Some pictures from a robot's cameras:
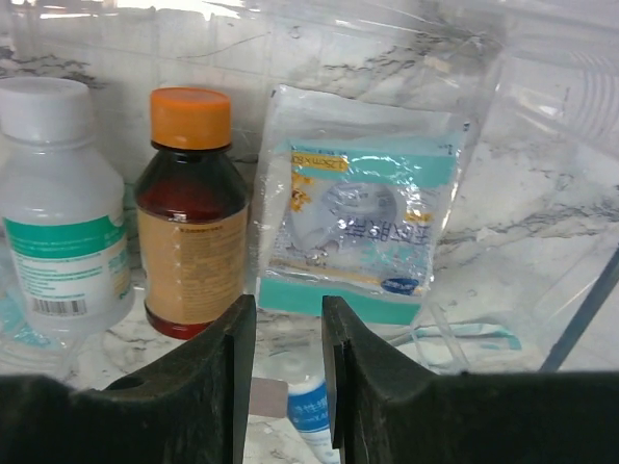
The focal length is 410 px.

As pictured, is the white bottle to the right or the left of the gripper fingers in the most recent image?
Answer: Left.
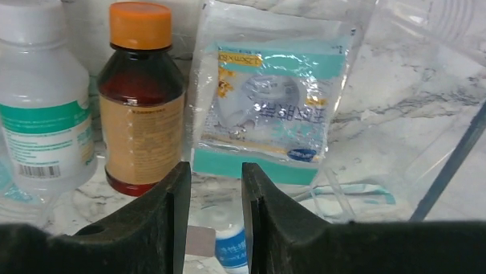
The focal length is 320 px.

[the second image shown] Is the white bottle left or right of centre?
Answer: Left.
